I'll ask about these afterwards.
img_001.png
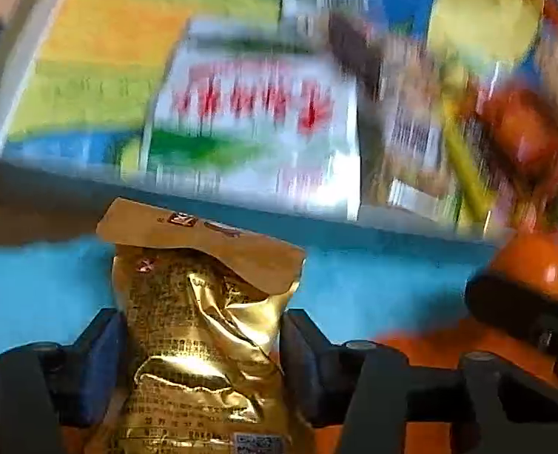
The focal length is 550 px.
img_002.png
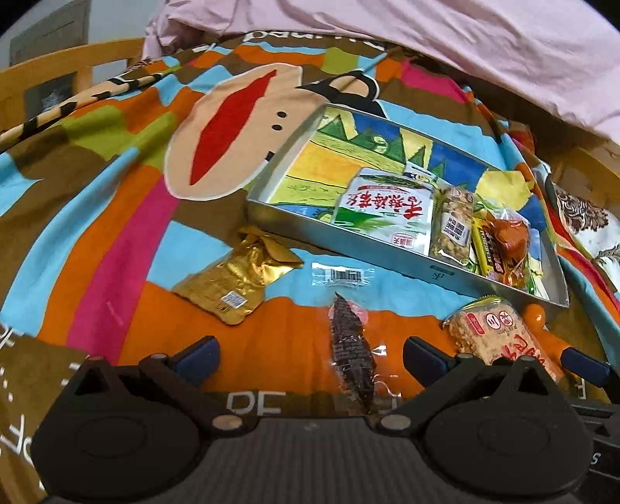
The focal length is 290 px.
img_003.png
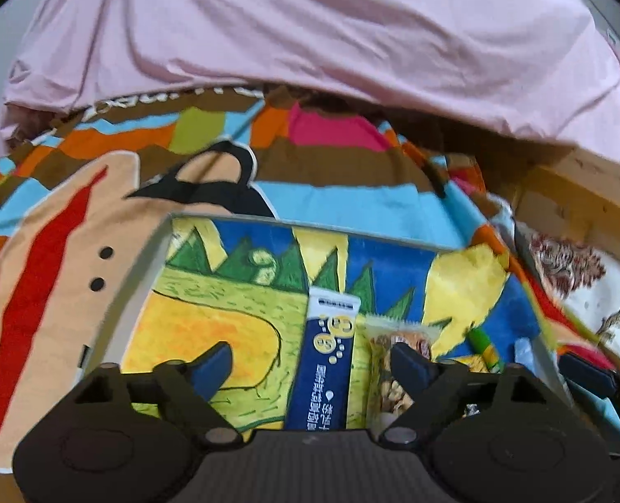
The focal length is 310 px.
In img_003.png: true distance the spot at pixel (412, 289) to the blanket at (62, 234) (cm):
35.1
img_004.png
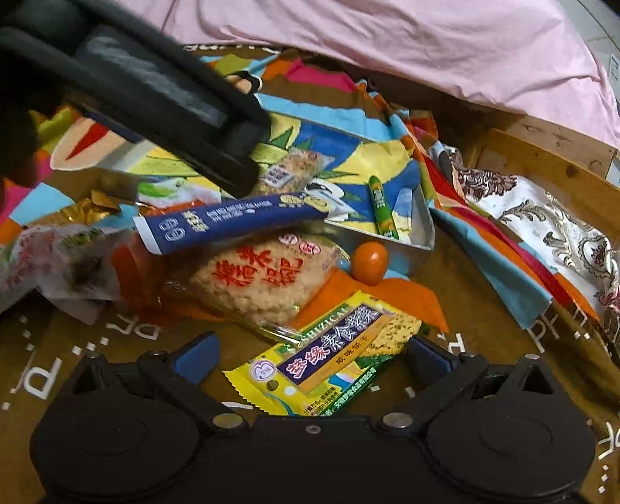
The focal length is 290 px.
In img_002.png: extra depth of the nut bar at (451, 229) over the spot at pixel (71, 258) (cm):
9.6
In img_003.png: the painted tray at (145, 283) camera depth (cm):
23.5
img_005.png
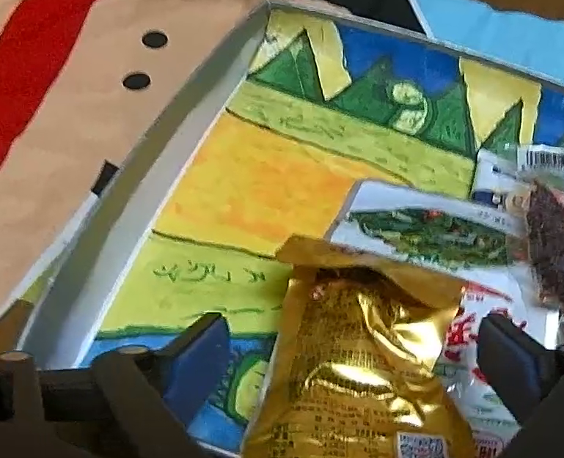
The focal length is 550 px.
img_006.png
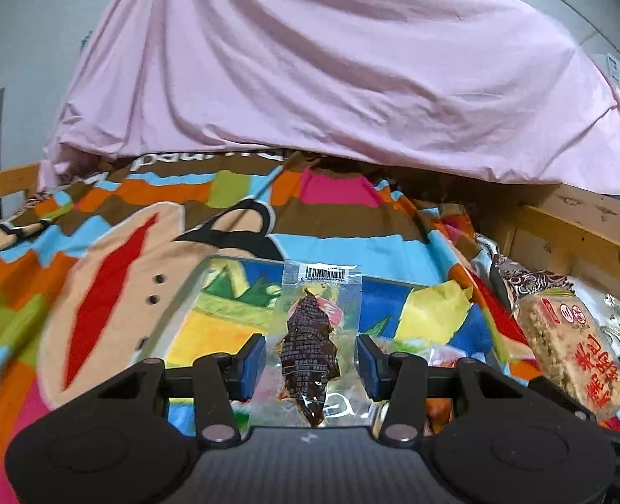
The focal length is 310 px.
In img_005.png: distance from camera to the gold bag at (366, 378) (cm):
15.4
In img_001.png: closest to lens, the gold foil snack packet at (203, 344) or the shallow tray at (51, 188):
gold foil snack packet
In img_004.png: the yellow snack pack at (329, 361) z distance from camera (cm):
14.2
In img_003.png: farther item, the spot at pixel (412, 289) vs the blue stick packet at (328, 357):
spot at pixel (412, 289)
